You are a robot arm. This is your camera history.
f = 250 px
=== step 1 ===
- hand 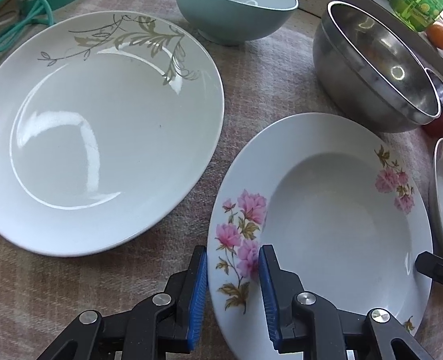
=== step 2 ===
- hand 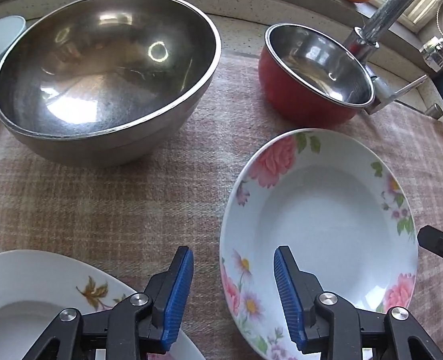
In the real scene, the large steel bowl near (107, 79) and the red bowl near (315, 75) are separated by 0.193 m, point to point.
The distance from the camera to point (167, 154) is 0.173 m.
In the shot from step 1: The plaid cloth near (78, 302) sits 0.113 m from the camera.
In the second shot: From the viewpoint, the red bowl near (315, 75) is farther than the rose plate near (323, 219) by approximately 0.038 m.
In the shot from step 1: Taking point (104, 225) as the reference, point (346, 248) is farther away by 0.041 m.
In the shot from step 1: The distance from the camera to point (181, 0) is 0.156 m.
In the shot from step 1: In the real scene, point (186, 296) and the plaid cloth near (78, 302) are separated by 0.084 m, point to point.
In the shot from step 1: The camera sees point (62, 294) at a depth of 0.112 m.
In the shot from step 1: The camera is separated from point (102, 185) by 0.138 m.
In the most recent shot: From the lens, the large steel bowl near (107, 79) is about 0.149 m away.
